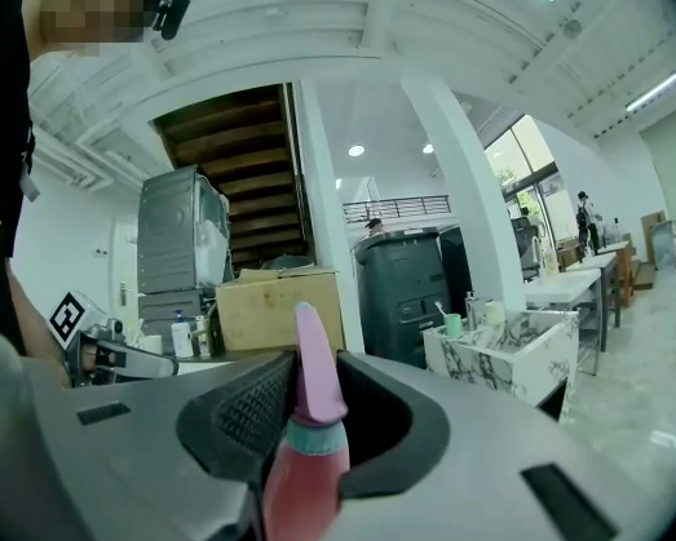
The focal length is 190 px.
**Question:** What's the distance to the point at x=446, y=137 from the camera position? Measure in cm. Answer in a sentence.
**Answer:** The distance between the lens and the point at x=446, y=137 is 103.6 cm.

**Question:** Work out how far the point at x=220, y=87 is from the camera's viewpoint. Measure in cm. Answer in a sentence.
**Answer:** The z-distance from the camera to the point at x=220, y=87 is 95.4 cm.

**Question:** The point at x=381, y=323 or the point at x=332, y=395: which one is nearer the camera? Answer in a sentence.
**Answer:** When the point at x=381, y=323 and the point at x=332, y=395 are compared by distance to the camera, the closer is the point at x=332, y=395.

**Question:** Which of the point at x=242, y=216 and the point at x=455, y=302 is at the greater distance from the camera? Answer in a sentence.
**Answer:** Out of the point at x=242, y=216 and the point at x=455, y=302, the one further from the camera is the point at x=242, y=216.

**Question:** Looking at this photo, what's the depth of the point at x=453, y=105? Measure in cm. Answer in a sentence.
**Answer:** The z-distance from the camera to the point at x=453, y=105 is 99.7 cm.

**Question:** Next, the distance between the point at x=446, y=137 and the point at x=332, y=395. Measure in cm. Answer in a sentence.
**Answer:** The estimated distance from the point at x=332, y=395 to the point at x=446, y=137 is 150.0 cm.

